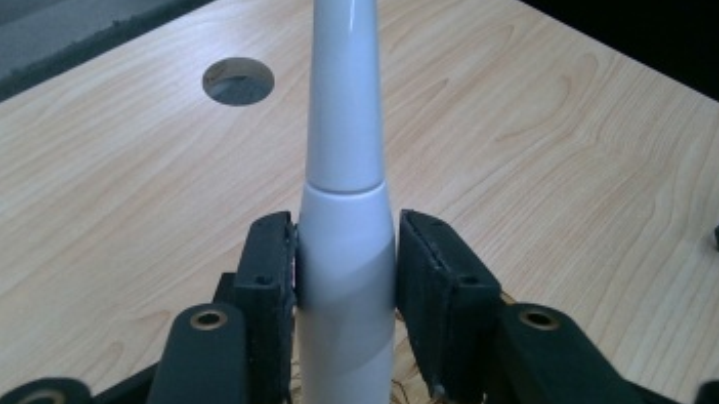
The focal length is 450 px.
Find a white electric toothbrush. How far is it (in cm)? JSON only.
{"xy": [345, 271], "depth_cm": 8.8}
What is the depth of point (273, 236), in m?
0.092
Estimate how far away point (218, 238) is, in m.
0.240
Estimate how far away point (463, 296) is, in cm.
7.2
